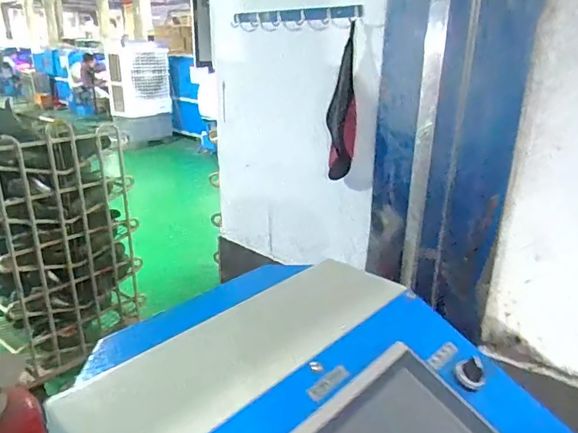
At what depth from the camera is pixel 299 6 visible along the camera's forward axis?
1210mm

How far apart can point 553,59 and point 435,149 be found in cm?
28.1

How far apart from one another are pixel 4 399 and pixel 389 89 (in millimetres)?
1329

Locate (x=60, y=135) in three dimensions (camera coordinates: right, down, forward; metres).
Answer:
(-0.954, -0.338, 1.960)

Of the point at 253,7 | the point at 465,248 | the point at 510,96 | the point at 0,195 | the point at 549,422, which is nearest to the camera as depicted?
the point at 549,422

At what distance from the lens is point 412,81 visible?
101.8 centimetres

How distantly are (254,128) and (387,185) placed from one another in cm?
49.8

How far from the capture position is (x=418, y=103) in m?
1.016

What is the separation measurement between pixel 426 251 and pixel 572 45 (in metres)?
0.509

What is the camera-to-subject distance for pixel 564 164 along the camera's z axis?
2.798 ft

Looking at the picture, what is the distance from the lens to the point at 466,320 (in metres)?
1.063

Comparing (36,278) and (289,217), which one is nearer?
(289,217)

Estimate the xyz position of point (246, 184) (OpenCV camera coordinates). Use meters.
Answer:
(-0.136, -0.101, 1.508)

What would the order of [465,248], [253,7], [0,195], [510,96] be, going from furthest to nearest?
[0,195]
[253,7]
[465,248]
[510,96]

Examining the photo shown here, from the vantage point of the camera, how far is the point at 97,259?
2243 millimetres

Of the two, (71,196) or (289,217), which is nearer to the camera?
(289,217)

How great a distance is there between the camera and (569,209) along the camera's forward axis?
845mm

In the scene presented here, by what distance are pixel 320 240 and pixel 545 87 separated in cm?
68.5

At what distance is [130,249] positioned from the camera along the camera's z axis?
7.766 feet

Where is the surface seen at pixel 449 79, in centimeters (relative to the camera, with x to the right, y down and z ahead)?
(33.8, -28.9, 99.0)

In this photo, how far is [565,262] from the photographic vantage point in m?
0.872

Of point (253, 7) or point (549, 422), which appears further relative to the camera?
point (253, 7)

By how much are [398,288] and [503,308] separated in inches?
20.99
